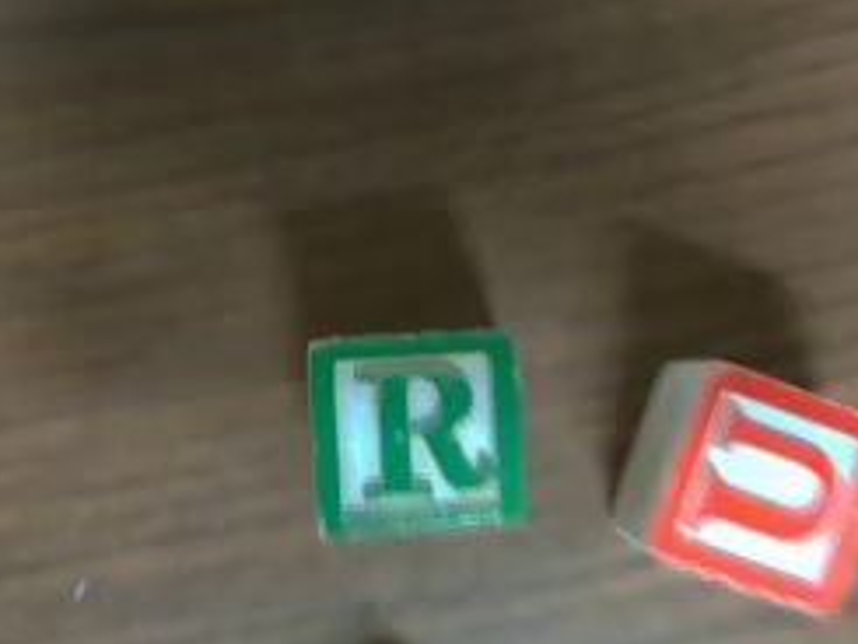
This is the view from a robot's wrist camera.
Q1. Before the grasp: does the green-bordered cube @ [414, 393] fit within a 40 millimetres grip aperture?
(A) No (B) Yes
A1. (B)

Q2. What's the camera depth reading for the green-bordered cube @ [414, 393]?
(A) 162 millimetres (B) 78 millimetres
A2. (A)

